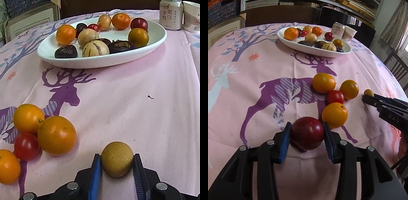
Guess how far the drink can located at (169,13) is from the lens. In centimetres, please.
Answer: Maybe 30 cm.
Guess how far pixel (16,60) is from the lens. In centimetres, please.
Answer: Maybe 35 cm.
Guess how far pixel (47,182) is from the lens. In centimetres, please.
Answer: Maybe 12 cm.
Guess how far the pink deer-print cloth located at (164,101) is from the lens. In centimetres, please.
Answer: Maybe 16 cm.
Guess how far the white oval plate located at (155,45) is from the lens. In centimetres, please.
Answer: Maybe 20 cm.
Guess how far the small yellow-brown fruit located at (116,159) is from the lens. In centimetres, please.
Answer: Maybe 11 cm.
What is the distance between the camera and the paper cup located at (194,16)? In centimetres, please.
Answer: 28 cm or so.
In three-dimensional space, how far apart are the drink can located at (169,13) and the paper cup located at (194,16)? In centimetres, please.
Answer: Approximately 7 cm.
